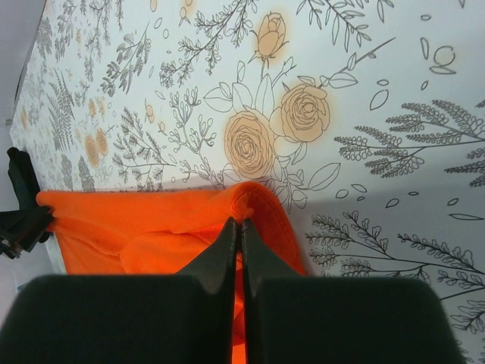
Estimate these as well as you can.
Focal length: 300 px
If you ran np.flipud on the photo, which side would the floral cloth at (342,104) appear on, right or left? Return JSON.
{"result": "right"}
After flipping this image so left swaps with right, is the orange cloth at (118,233) on the left or right? Return JSON.
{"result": "right"}
Which side of the photo is the floral cloth at (342,104) on, right or left? Return JSON.
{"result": "right"}
